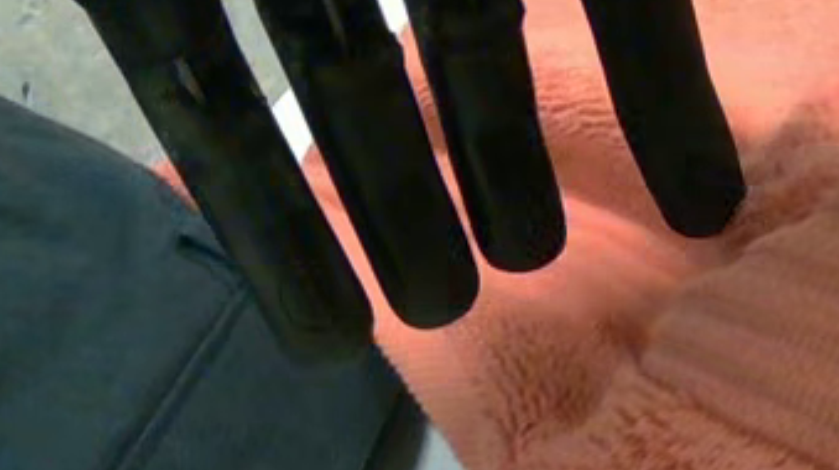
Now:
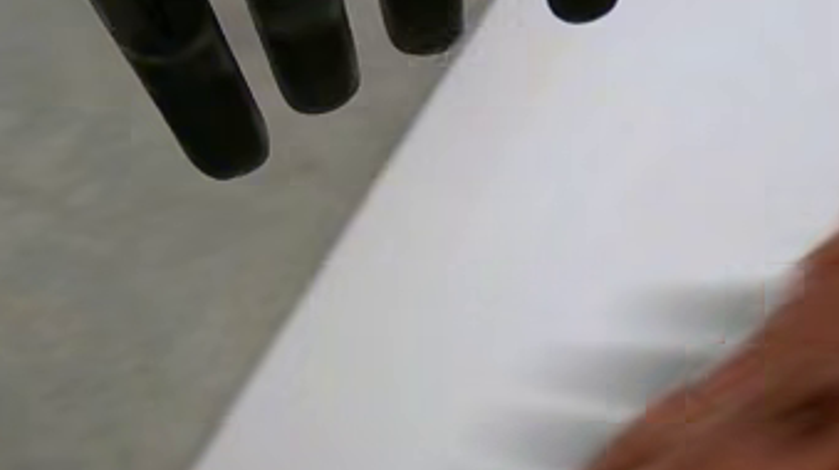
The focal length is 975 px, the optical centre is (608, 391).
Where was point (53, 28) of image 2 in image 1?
out of view
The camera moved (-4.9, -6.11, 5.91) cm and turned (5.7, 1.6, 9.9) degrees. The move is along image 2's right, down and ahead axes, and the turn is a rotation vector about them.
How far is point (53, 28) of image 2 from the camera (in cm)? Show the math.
In image 1: out of view, so can't triangulate
Depth ≈ 47.5 cm
